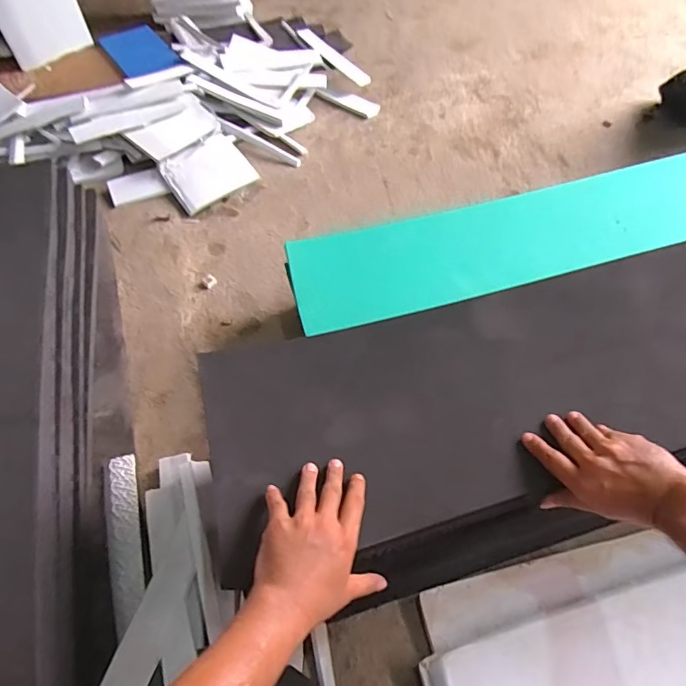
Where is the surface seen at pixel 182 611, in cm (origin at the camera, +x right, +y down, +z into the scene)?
(-22.0, 36.9, 65.3)

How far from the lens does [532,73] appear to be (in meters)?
1.305

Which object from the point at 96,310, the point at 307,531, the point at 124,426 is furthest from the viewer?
the point at 96,310

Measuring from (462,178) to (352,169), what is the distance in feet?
0.858

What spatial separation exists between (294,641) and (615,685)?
44.7 cm

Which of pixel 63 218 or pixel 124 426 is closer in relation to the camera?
pixel 124 426

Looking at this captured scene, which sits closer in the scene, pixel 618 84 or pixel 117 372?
pixel 117 372

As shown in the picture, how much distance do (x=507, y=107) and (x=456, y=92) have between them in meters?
0.143

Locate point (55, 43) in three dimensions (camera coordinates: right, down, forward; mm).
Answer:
(-712, -742, 1177)

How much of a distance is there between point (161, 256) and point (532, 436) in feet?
2.659

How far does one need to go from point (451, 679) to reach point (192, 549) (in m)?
0.387

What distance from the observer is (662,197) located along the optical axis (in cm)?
91.9

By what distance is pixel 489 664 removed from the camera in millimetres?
596

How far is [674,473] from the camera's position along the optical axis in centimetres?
44.7

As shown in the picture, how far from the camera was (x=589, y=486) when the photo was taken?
48.1 centimetres

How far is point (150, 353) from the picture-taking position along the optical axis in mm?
885

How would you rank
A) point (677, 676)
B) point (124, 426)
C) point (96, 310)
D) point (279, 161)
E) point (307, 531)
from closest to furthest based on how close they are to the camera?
point (307, 531), point (677, 676), point (124, 426), point (96, 310), point (279, 161)

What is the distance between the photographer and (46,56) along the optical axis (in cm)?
118.2

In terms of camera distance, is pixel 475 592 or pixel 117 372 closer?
pixel 475 592

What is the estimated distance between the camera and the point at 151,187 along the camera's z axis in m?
1.091

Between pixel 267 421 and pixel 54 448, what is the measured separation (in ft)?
1.136

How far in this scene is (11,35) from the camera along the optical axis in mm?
1109

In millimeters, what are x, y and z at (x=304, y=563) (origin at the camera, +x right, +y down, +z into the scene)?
(-36, 204, 441)
